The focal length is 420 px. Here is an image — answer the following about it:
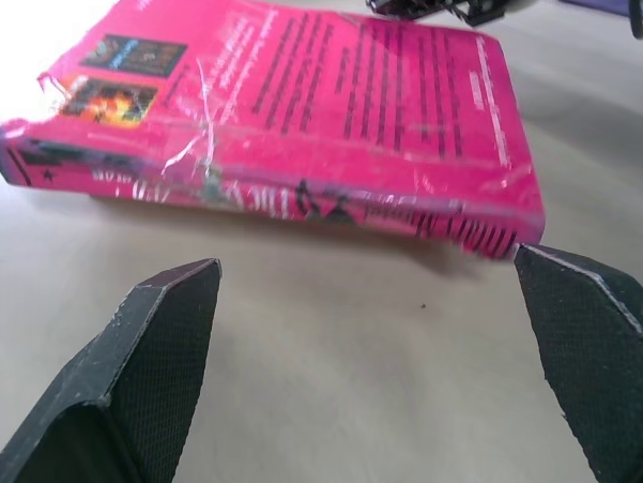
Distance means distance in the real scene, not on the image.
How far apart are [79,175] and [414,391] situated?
145 mm

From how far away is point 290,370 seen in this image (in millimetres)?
144

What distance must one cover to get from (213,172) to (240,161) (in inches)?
0.42

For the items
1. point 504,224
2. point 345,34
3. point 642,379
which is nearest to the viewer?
point 642,379

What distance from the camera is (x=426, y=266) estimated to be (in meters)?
0.176

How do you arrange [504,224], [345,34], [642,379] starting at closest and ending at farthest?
[642,379] < [504,224] < [345,34]

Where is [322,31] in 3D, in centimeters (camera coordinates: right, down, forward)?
(0.1, -11.3, 22.6)

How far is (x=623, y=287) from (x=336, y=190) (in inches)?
3.91

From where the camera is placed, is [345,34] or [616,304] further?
[345,34]

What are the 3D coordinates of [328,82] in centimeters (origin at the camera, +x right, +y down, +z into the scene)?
(0.4, -7.3, 19.6)

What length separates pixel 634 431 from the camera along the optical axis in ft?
0.201

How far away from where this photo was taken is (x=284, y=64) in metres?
0.201

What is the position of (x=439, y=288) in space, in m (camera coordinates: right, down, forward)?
(0.048, 0.019, 0.172)

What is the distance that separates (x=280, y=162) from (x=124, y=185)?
0.196ft

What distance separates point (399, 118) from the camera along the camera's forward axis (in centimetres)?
18.3

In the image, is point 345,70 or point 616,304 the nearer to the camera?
point 616,304

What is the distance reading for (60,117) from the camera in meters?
0.162

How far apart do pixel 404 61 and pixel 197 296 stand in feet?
0.590

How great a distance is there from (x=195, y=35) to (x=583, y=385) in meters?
0.215

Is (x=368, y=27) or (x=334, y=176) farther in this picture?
(x=368, y=27)

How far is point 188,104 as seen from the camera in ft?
0.571

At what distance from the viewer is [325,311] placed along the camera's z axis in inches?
6.27

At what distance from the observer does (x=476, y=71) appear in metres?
0.217
